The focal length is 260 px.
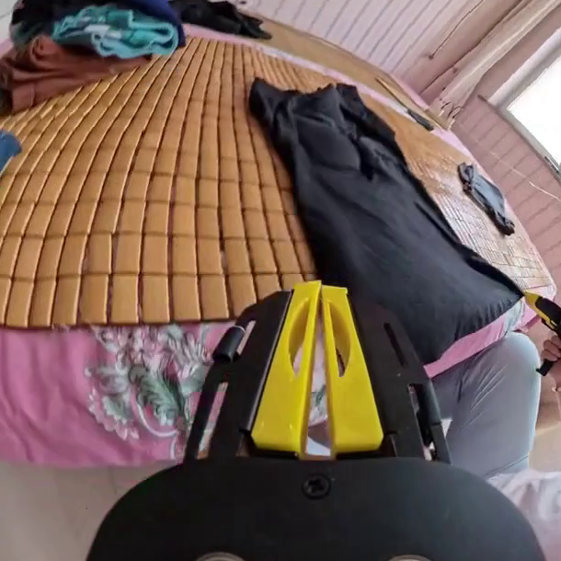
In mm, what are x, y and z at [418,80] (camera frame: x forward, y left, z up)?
(1564, -1064, 1681)

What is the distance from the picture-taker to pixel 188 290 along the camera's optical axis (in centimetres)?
20.5

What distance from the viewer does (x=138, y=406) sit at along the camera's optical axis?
15.6cm

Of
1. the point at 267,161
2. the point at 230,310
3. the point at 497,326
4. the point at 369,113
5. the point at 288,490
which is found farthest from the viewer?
the point at 369,113

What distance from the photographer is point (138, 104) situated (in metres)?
0.299

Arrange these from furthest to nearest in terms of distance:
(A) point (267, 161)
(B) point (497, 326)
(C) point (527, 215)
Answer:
(C) point (527, 215) > (B) point (497, 326) > (A) point (267, 161)

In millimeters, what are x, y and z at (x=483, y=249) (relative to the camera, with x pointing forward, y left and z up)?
(507, -491, 79)

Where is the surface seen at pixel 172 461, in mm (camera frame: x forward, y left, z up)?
(170, 91, -139)

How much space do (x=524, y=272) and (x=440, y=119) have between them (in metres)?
1.124

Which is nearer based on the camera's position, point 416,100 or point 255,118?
point 255,118

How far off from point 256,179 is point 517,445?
64.7 cm

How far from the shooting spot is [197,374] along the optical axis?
18.1 centimetres

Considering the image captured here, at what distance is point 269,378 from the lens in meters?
0.077

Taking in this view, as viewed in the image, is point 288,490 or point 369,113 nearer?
point 288,490

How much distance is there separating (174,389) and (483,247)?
2.258 ft

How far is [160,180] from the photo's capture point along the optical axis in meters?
0.246

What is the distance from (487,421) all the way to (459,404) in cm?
9.3

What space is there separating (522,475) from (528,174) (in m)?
1.931

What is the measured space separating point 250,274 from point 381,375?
0.571ft

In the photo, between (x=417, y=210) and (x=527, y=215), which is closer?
(x=417, y=210)

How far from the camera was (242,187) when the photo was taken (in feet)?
0.932

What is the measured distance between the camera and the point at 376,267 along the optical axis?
11.10 inches

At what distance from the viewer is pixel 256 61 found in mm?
541
